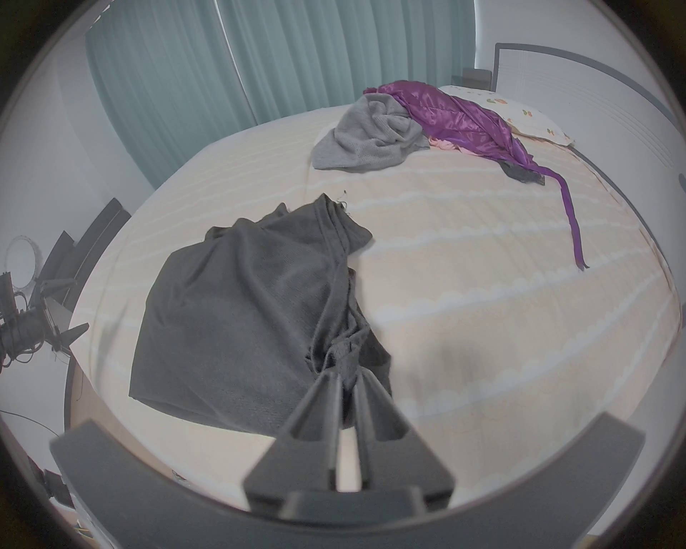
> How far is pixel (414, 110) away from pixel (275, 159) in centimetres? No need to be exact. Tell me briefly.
Looks like 34cm.
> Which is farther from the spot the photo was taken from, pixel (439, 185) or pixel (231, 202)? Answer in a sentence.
Pixel (231, 202) is further.
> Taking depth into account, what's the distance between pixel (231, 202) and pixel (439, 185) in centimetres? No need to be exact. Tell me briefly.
Estimated: 37cm.
